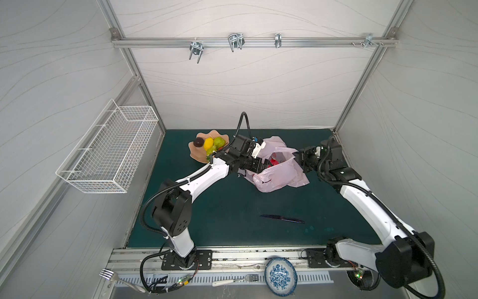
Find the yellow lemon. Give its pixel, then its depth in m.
(208, 142), 1.106 m
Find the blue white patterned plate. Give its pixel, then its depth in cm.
(280, 275), 71.3 cm
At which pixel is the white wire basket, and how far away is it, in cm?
(126, 132), 78.6 cm
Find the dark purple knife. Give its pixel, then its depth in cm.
(272, 216), 87.2 cm
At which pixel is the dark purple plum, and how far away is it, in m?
(198, 142), 1.078 m
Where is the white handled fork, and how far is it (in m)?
(249, 277), 0.714 m
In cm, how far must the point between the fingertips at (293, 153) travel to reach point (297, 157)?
7.6
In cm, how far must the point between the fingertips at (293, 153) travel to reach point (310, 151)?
10.5
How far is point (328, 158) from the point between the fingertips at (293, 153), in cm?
21.4
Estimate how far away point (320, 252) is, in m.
0.766
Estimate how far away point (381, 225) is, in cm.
44.9
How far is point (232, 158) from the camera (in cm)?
63.9
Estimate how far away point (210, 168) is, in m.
0.564
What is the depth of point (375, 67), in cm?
92.1
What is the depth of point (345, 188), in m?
0.543
